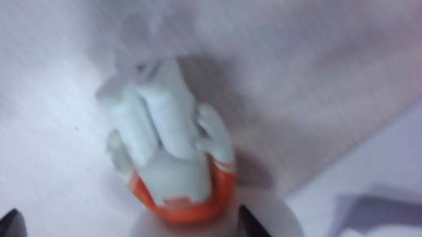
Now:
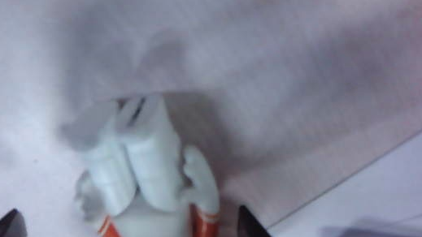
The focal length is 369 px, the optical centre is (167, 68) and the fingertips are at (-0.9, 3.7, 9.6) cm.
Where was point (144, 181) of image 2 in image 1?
[164, 133]
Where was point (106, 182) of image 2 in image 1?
[132, 136]
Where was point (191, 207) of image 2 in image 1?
[208, 156]
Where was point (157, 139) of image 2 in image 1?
[172, 93]
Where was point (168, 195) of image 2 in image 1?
[185, 144]
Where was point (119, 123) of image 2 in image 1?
[138, 80]
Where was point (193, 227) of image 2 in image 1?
[211, 176]
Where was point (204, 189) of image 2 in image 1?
[218, 139]
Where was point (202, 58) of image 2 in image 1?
[211, 23]
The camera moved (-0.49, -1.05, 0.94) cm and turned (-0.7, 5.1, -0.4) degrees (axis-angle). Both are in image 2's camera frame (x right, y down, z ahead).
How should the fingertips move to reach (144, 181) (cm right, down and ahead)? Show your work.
Match in image 1: (164, 133)
Lens distortion: small
Corrected for the turn = (164, 133) rotated by (0.7, -5.1, 0.4) degrees = (131, 129)
Parallax in y = 129 − 181 = -52 px
Pixels from centre = 129 − 68 = 61 px
Depth = (focal length × move down − pixels from centre × move ahead) / parallax = (369 × (-1.05) − 61 × 0.94) / (-52) = (-387.45 − 57.34) / (-52) = -444.79 / (-52) = 8.6 cm
Right of the camera = (x − centre x) × depth / focal length = (144 − 167) × 8.6 / 369 = -0.5 cm
Down from the camera = (y − centre y) × depth / focal length = (181 − 68) × 8.6 / 369 = 2.6 cm
Offset = (right, down, depth) − fingertips = (-0.5, 2.6, 8.6) − (-0.9, 3.7, 9.6) = (0.4, -1.1, -1.0) cm
If I closed now, would that point be between the fingertips? maybe
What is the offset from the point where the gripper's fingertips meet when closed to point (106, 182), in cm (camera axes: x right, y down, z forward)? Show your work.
Match in image 1: (132, 136)
Lens distortion: small
Corrected for the turn = (132, 136) rotated by (0.7, -5.1, 0.4) degrees = (98, 132)
Parallax in y = 132 − 182 = -50 px
Pixels from centre = 132 − 68 = 64 px
Depth = (focal length × move down − pixels from centre × move ahead) / parallax = (369 × (-1.05) − 64 × 0.94) / (-50) = (-387.45 − 60.16) / (-50) = -447.61 / (-50) = 9.0 cm
Right of the camera = (x − centre x) × depth / focal length = (106 − 167) × 9.0 / 369 = -1.5 cm
Down from the camera = (y − centre y) × depth / focal length = (182 − 68) × 9.0 / 369 = 2.8 cm
Offset = (right, down, depth) − fingertips = (-1.5, 2.8, 9.0) − (-0.9, 3.7, 9.6) = (-0.6, -0.9, -0.6) cm
If I closed now, would that point be between the fingertips? maybe
